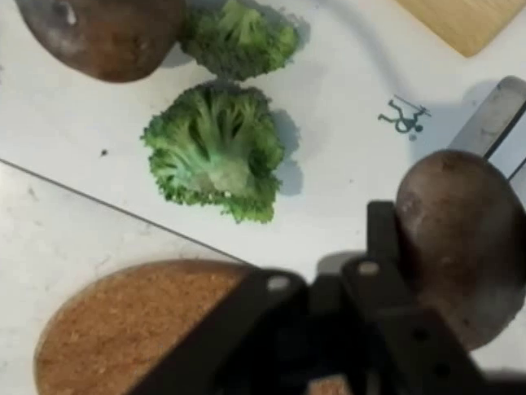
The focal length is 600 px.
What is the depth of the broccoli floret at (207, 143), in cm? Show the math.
Actual size ≈ 5.4 cm
Opposite edges: (146, 127), (281, 164)
Size in the image = √((281 - 146)² + (164 - 127)²) = 140 px
Distance = focal length · actual size / size in the image = 600 · 5.4 / 140 = 23.1 cm
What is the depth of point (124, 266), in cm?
29.8
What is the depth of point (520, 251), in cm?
16.5
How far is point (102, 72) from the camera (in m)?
0.194
